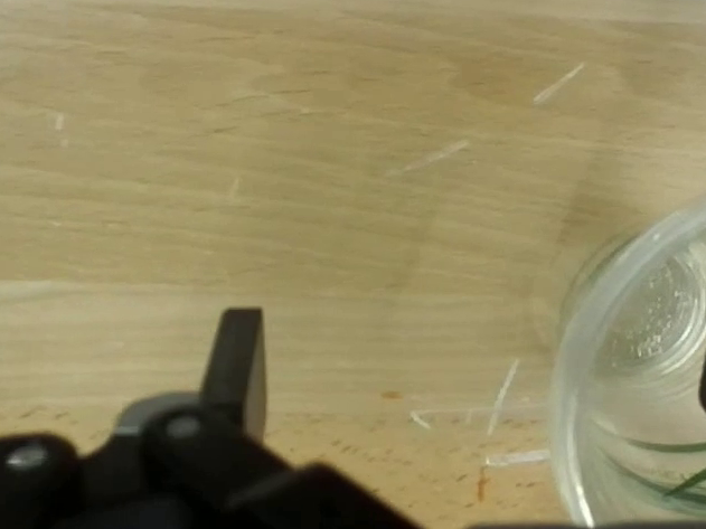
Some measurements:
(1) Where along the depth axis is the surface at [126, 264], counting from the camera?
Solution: 26.4 centimeters
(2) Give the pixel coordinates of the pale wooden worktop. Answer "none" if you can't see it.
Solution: [85, 195]
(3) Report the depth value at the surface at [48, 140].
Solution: 25.8 centimeters
